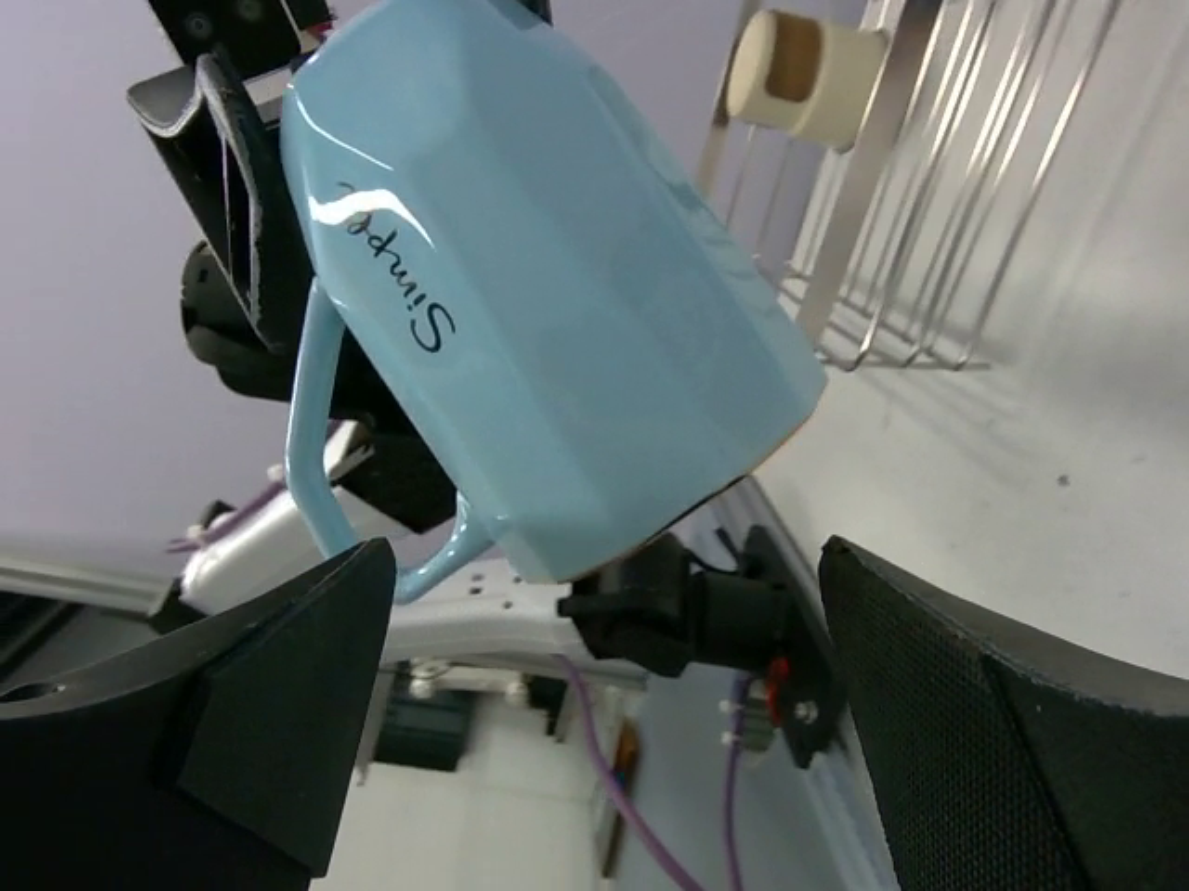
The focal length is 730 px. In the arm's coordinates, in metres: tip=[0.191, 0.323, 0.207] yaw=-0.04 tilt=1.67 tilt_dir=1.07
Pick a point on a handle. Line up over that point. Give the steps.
Handle: pixel (320, 348)
Where the gripper would land: right of the image
Offset right in the image ≈ 0.020 m (measured parallel to the ground, though from here the point appears left of the landing spot)
Offset up in the image ≈ 0.023 m
Image right, in the arm's axes = (cos(yaw), sin(yaw)) = (cos(-0.04), sin(-0.04)) = (0.999, -0.040)
Image up, in the arm's axes = (-sin(yaw), cos(yaw)) = (0.040, 0.999)
Move = offset right × image right + offset up × image up = 0.020 × (0.999, -0.040) + 0.023 × (0.040, 0.999) = (0.021, 0.022) m
Target = tip + move = (0.191, 0.323) + (0.021, 0.022) = (0.212, 0.345) m
Length of the move = √(0.021² + 0.022²) = 0.030 m
Lined up to begin with (within 0.02 m)? 0.030 ≥ 0.02, so no
